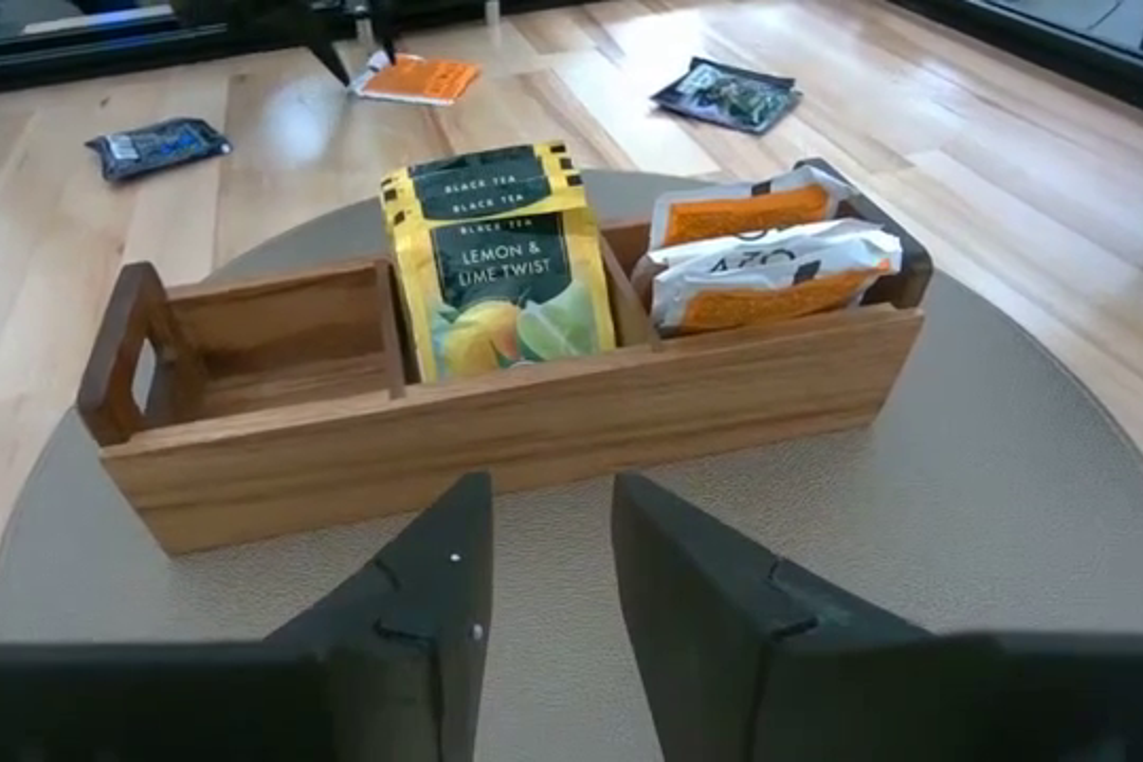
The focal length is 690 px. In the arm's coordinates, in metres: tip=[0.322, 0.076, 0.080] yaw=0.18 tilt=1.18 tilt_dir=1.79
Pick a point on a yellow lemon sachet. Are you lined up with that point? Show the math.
Yellow lemon sachet: at (498, 267)
Where the gripper would land, going straight down: (565, 729)
Gap right in the picture ~ -0.013 m
Gap up in the picture ~ 0.123 m
Picture right, in the arm's axes = (cos(yaw), sin(yaw)) = (cos(0.18), sin(0.18)) = (0.984, 0.179)
Picture up, in the arm's axes = (-sin(yaw), cos(yaw)) = (-0.179, 0.984)
Move = gap right * picture right + gap up * picture up = -0.013 * (0.984, 0.179) + 0.123 * (-0.179, 0.984) = (-0.035, 0.119) m
New position = tip + move = (0.322, 0.076) + (-0.035, 0.119) = (0.287, 0.195) m
Distance to move = sqrt((-0.035)**2 + 0.119**2) = 0.124 m
Lined up (within 0.02 m)? 0.124 >= 0.02, so no
